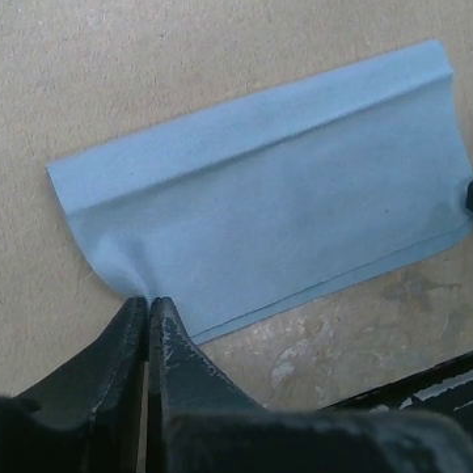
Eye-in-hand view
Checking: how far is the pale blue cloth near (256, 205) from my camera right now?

around 6.4 in

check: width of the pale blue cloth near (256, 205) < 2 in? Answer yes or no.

no

